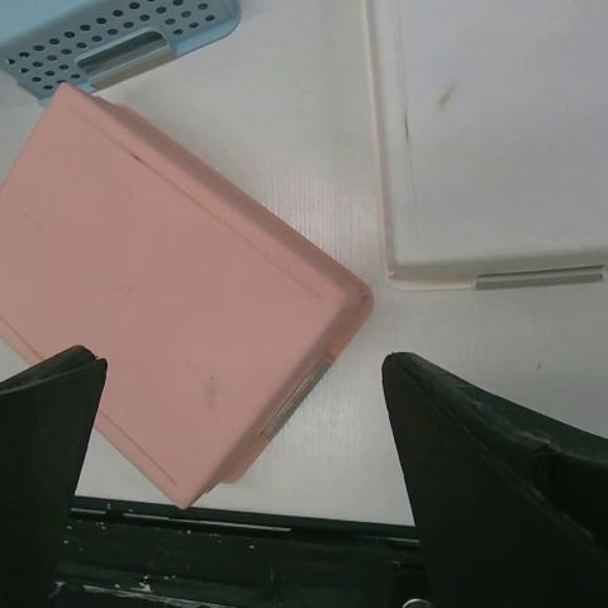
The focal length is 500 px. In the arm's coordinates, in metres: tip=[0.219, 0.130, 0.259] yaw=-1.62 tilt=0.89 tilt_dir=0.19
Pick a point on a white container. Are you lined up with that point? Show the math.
White container: at (518, 107)
Going straight down, the gripper lands at: (321, 325)
Offset right in the picture ~ 0.112 m
Offset up in the picture ~ 0.127 m
Picture right, in the arm's axes = (cos(yaw), sin(yaw)) = (cos(-1.62), sin(-1.62)) = (-0.049, -0.999)
Picture up, in the arm's axes = (-sin(yaw), cos(yaw)) = (0.999, -0.049)
Move = offset right * picture right + offset up * picture up = 0.112 * (-0.049, -0.999) + 0.127 * (0.999, -0.049) = (0.121, -0.118) m
New position = tip + move = (0.219, 0.130) + (0.121, -0.118) = (0.340, 0.012) m
Length of the move = sqrt(0.121**2 + (-0.118)**2) = 0.169 m
Lined up (within 0.02 m)? 0.169 >= 0.02, so no
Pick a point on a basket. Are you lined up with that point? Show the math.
Basket: at (93, 44)
Going straight down, the gripper lands at: (321, 325)
Offset right in the picture ~ -0.191 m
Offset up in the picture ~ 0.222 m
Picture right, in the arm's axes = (cos(yaw), sin(yaw)) = (cos(-1.62), sin(-1.62)) = (-0.049, -0.999)
Picture up, in the arm's axes = (-sin(yaw), cos(yaw)) = (0.999, -0.049)
Move = offset right * picture right + offset up * picture up = -0.191 * (-0.049, -0.999) + 0.222 * (0.999, -0.049) = (0.231, 0.180) m
New position = tip + move = (0.219, 0.130) + (0.231, 0.180) = (0.450, 0.310) m
Length of the move = sqrt(0.231**2 + 0.180**2) = 0.293 m
Lined up (within 0.02 m)? 0.293 >= 0.02, so no
